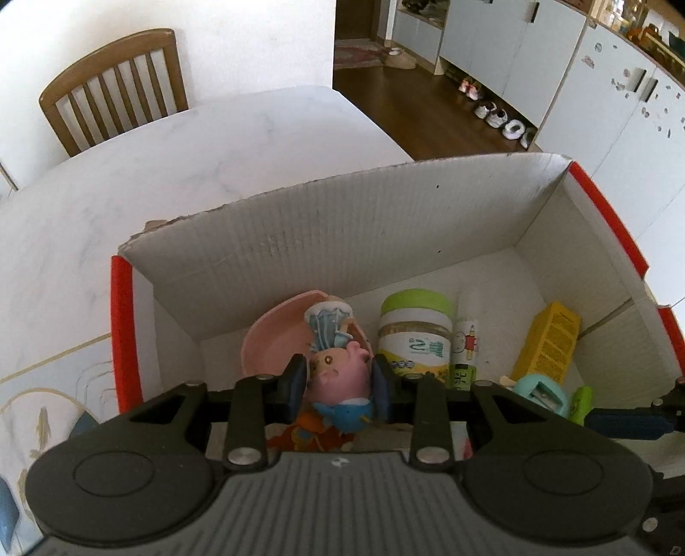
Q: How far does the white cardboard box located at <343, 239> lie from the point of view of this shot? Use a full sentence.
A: Along the camera's viewing axis, the white cardboard box located at <343, 239> is 171 millimetres out.
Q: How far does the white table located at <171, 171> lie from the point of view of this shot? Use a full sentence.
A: Along the camera's viewing axis, the white table located at <171, 171> is 291 millimetres out.
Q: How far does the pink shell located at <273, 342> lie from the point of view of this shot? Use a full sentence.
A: Along the camera's viewing axis, the pink shell located at <273, 342> is 187 millimetres out.
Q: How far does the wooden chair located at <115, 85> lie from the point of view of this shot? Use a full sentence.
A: Along the camera's viewing axis, the wooden chair located at <115, 85> is 668 millimetres out.
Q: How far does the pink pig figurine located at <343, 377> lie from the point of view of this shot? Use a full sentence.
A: Along the camera's viewing axis, the pink pig figurine located at <343, 377> is 134 millimetres out.
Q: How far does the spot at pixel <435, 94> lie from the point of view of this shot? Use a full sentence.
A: Along the camera's viewing axis, the spot at pixel <435, 94> is 1867 millimetres out.
